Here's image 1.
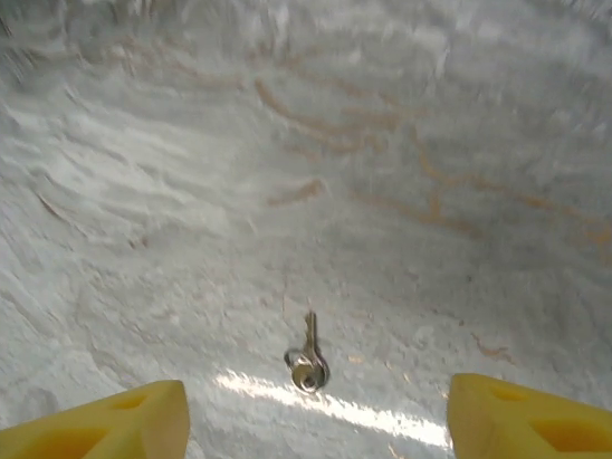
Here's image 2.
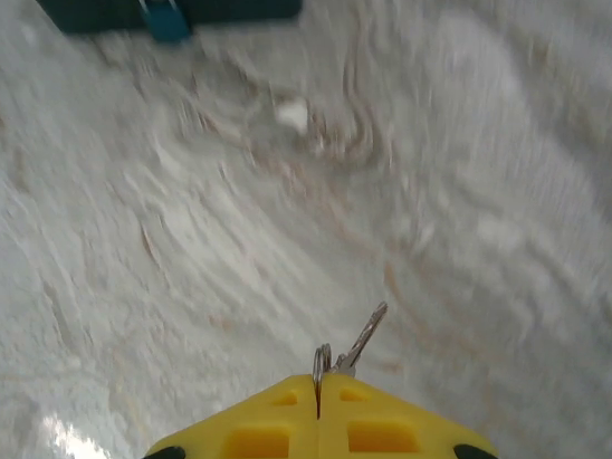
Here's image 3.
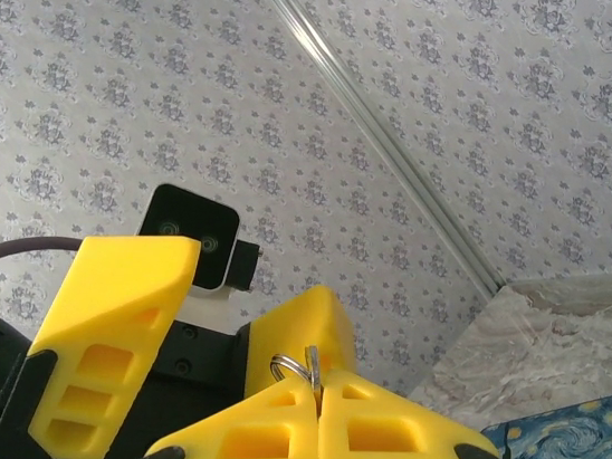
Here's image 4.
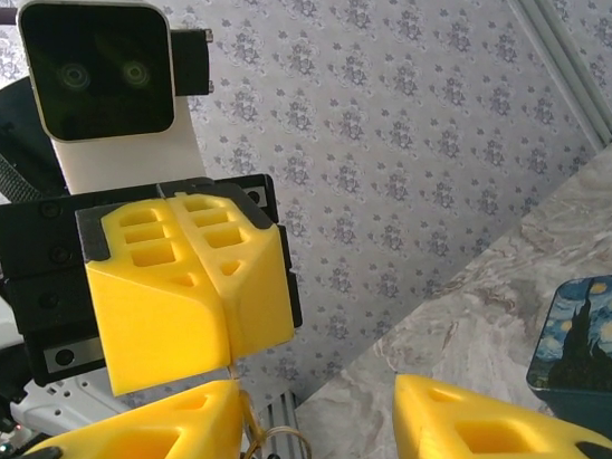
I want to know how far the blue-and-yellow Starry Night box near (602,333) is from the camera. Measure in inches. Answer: 13.6 inches
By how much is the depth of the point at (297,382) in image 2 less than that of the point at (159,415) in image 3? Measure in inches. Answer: 2.3 inches
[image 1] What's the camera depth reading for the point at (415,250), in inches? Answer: 6.0 inches
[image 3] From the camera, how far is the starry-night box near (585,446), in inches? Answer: 13.0 inches
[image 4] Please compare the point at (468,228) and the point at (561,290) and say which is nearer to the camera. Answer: the point at (561,290)
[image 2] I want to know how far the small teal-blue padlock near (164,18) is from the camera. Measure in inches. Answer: 10.6 inches
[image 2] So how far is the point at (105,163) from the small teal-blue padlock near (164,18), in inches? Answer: 3.8 inches
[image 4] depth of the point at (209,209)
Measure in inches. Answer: 5.2 inches
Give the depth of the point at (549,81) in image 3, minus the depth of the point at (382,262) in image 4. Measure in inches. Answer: -9.1 inches
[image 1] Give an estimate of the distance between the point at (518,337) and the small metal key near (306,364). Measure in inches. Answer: 3.0 inches
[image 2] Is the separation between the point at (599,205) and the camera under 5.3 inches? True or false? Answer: false
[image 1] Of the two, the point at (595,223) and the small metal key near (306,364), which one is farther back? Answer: the small metal key near (306,364)
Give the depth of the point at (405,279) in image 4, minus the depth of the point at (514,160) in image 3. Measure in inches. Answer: 5.1 inches
